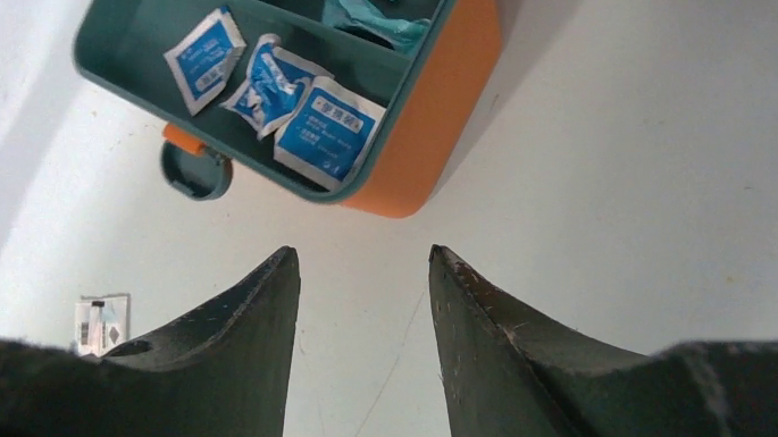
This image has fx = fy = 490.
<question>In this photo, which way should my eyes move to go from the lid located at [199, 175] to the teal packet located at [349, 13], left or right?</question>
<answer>right</answer>
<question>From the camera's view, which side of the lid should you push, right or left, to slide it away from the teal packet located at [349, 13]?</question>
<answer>right</answer>
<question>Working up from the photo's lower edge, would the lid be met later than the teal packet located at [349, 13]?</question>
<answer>no</answer>
